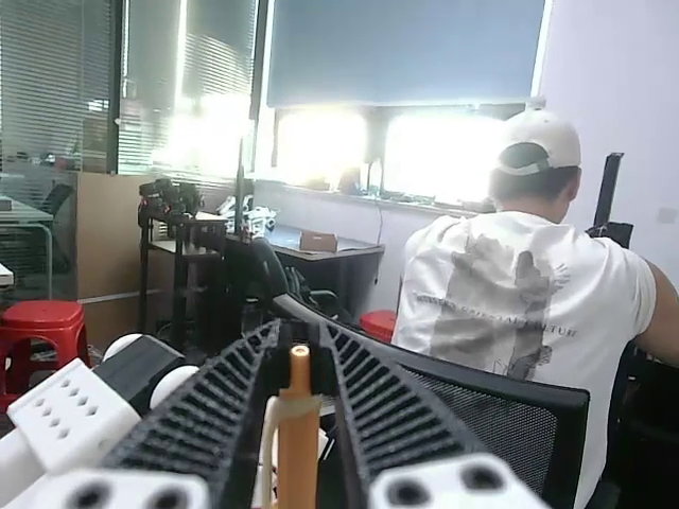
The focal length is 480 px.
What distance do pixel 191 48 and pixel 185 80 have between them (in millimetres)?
168

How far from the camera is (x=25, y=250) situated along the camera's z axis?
207.3 centimetres

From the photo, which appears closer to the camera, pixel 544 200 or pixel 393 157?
pixel 544 200

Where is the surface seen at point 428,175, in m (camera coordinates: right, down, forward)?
(0.430, -0.326, 2.188)

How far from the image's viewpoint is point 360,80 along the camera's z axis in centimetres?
232.8

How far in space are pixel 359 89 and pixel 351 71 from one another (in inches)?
4.14

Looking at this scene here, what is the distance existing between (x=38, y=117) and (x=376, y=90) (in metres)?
1.54

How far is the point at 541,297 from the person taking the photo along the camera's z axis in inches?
26.84

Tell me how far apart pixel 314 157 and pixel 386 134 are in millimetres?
444

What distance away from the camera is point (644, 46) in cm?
166.5

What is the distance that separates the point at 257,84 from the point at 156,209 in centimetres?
108.4

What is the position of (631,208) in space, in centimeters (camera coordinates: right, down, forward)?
(103.5, -13.5, 167.9)

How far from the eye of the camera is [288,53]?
2.60 meters

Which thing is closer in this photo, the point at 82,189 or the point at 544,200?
the point at 544,200

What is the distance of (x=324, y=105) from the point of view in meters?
2.45

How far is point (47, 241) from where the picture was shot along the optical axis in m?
2.11

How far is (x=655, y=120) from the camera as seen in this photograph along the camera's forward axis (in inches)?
64.91

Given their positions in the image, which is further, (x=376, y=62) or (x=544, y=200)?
(x=376, y=62)

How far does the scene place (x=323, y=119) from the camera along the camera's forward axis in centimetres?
250.6

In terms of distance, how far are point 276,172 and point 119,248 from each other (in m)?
0.93

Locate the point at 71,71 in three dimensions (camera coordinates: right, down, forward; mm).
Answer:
(-1199, -805, 2216)
